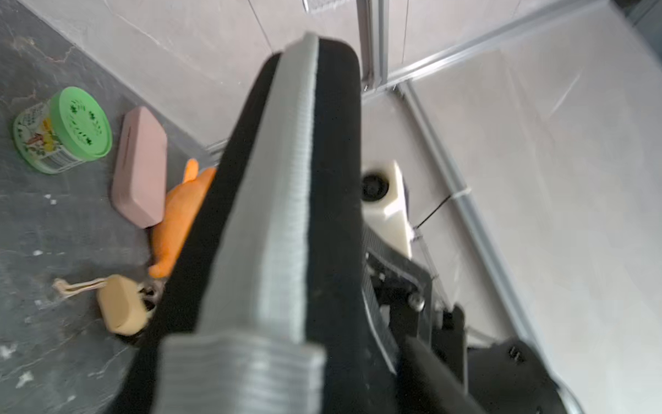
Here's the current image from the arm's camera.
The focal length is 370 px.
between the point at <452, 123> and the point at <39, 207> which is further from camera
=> Of the point at <452, 123> and the point at <39, 207>, the one farther from the camera is the point at <452, 123>.
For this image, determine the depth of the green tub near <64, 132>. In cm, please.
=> The distance between the camera and the green tub near <64, 132> comes out to 29.3 cm.
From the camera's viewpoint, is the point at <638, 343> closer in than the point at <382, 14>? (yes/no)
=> No.
